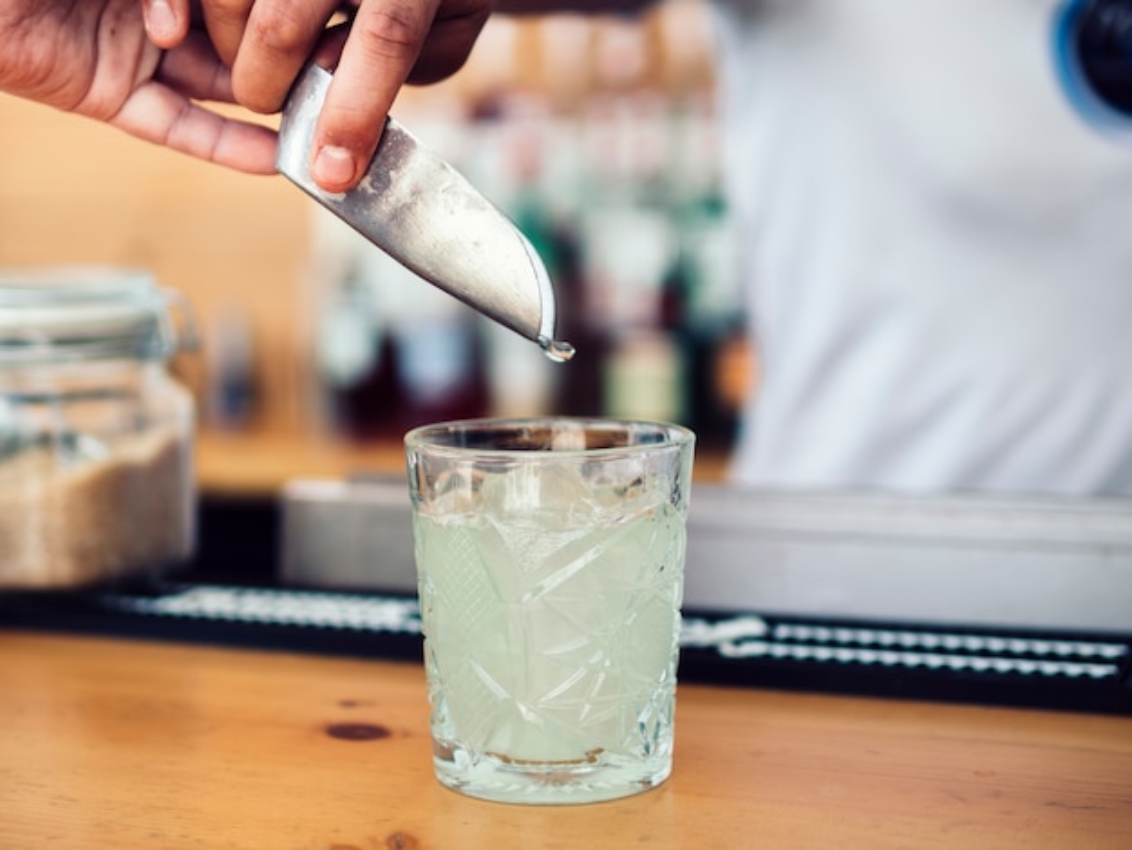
Operator: which one is more distant pixel (384, 630) or the drinking glass rim
Tell me briefly.
Robot: Pixel (384, 630) is the farther one.
Operator: which one is more distant pixel (76, 64) or the pale yellow drink
Tell me briefly.
Robot: Pixel (76, 64) is the farther one.
Operator: which one is more distant the glass base or pixel (85, 319)
Tell me briefly.
Robot: Pixel (85, 319) is the farther one.
Operator: need distance the drinking glass rim at (550, 424) to the glass base at (547, 776)
Tell me briefly.
Robot: I get 10.9 cm.
